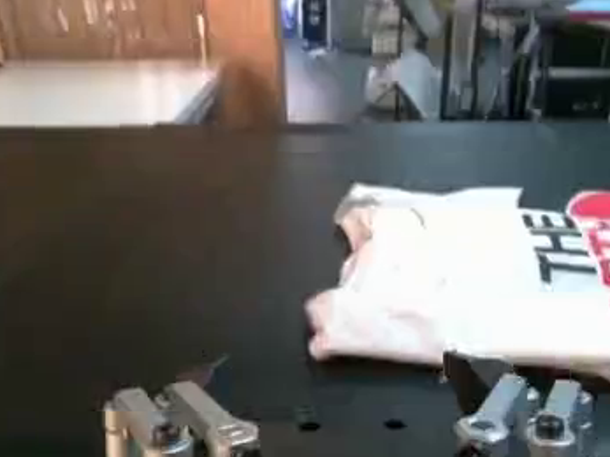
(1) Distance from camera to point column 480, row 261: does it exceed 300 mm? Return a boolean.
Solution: true
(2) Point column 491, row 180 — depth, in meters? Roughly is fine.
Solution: about 0.58 m
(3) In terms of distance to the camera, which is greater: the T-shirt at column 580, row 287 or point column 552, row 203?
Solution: point column 552, row 203
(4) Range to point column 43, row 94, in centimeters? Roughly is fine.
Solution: about 101 cm
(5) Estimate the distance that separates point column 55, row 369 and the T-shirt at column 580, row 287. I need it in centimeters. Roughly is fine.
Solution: about 31 cm
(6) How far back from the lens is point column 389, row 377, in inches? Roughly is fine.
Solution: about 12 in
